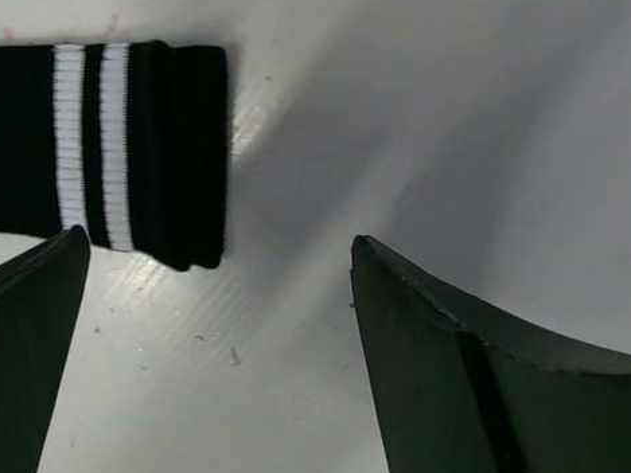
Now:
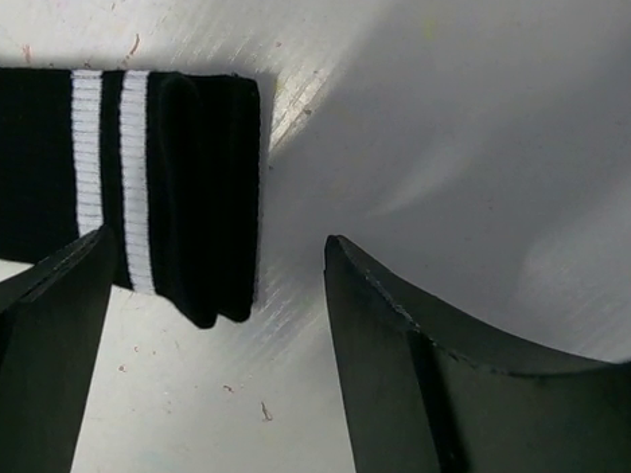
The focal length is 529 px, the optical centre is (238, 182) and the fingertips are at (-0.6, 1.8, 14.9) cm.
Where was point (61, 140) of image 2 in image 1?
[41, 110]
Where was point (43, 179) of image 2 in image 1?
[24, 148]
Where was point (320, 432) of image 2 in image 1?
[286, 370]
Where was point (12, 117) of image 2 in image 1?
out of view
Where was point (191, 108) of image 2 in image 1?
[169, 73]
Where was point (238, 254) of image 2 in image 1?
[211, 206]
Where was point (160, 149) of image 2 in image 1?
[140, 113]
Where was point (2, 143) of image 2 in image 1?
out of view
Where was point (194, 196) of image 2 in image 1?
[172, 152]
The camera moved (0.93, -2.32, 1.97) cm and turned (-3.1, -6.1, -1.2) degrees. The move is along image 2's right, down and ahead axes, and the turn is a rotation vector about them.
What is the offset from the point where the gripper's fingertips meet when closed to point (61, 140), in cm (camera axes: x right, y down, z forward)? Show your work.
In image 1: (41, 110)
Lens distortion: small
Without the rotation = (41, 110) rotated by (3.1, 6.1, 1.2) degrees = (103, 80)
Disparity in y = 80 − 140 = -60 px
Pixels from centre = 80 − 182 = -102 px
Depth = (focal length × move down − pixels from centre × move ahead) ÷ disparity = (529 × (-2.32) − (-102) × 1.97) ÷ (-60) = (-1227.28 − (-200.94)) ÷ (-60) = -1026.34 ÷ (-60) = 17.1 cm
Right of the camera = (x − centre x) × depth ÷ focal length = (61 − 238) × 17.1 ÷ 529 = -5.7 cm
Down from the camera = (y − centre y) × depth ÷ focal length = (140 − 182) × 17.1 ÷ 529 = -1.4 cm
From the fingertips = (right, down, depth) − fingertips = (-5.7, -1.4, 17.1) − (-0.6, 1.8, 14.9) = (-5.1, -3.2, 2.2) cm
Between the fingers? no
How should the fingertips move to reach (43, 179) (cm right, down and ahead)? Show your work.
In image 1: (24, 148)
Lens distortion: small
Without the rotation = (24, 148) rotated by (3.1, 6.1, 1.2) degrees = (87, 117)
Disparity in y = 117 − 179 = -62 px
Pixels from centre = 117 − 182 = -65 px
Depth = (focal length × move down − pixels from centre × move ahead) ÷ disparity = (529 × (-2.32) − (-65) × 1.97) ÷ (-62) = (-1227.28 − (-128.05)) ÷ (-62) = -1099.23 ÷ (-62) = 17.7 cm
Right of the camera = (x − centre x) × depth ÷ focal length = (43 − 238) × 17.7 ÷ 529 = -6.5 cm
Down from the camera = (y − centre y) × depth ÷ focal length = (179 − 182) × 17.7 ÷ 529 = -0.1 cm
From the fingertips = (right, down, depth) − fingertips = (-6.5, -0.1, 17.7) − (-0.6, 1.8, 14.9) = (-5.9, -1.9, 2.8) cm
Between the fingers? no
